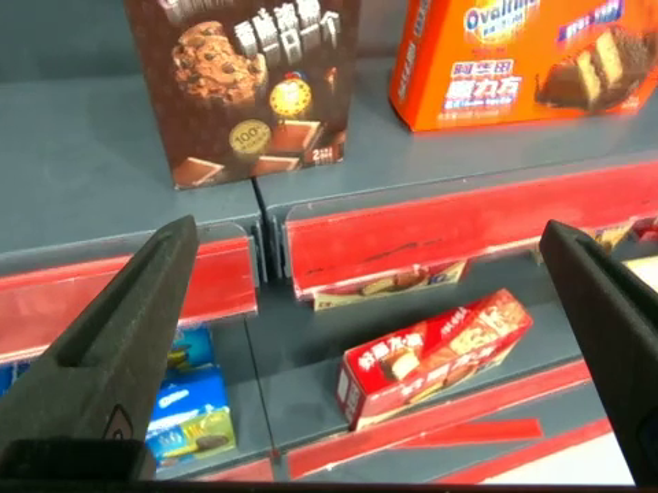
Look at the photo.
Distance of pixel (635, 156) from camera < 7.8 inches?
No
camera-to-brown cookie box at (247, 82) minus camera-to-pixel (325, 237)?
-1.2 inches
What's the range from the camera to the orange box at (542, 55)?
9.4 inches
